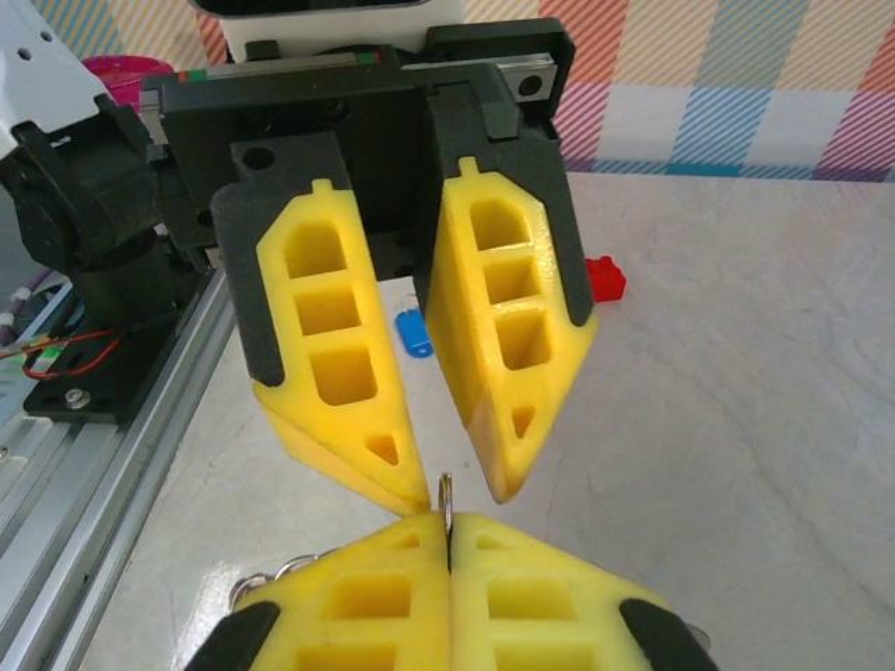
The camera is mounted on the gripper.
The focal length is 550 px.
### If a curtain were drawn across the photo starting from the right edge, would the red block at column 607, row 278 be hidden before the centre is?
yes

### From the camera's view, which side of the blue tag at column 411, row 327 faces away from the red block at column 607, row 278, left or right, so a sideways reach there won't hit the red block at column 607, row 278?
left

